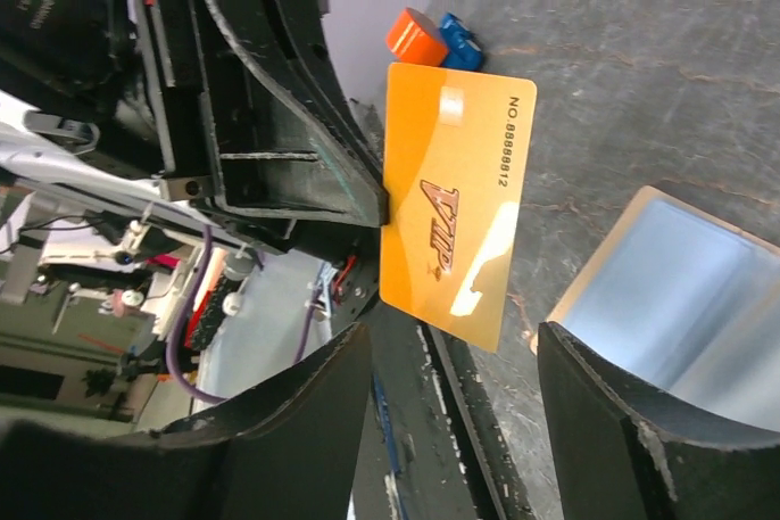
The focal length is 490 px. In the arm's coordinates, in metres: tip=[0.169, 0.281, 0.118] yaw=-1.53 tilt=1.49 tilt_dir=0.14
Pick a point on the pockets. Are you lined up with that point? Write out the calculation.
Pockets: pixel (729, 308)
Spot straight below the gripper: (488, 344)
Offset right in the picture ≈ 0.046 m
Offset up in the picture ≈ 0.025 m
Picture right, in the arm's axes = (cos(yaw), sin(yaw)) = (cos(-1.53), sin(-1.53)) = (0.041, -0.999)
Picture up, in the arm's axes = (-sin(yaw), cos(yaw)) = (0.999, 0.041)
Move = offset right × picture right + offset up × picture up = 0.046 × (0.041, -0.999) + 0.025 × (0.999, 0.041) = (0.027, -0.045) m
Goal = tip + move = (0.169, 0.281) + (0.027, -0.045) = (0.196, 0.236) m
Distance to move = √(0.027² + (-0.045)²) = 0.052 m
Lined up (within 0.02 m)? 0.052 ≥ 0.02, so no
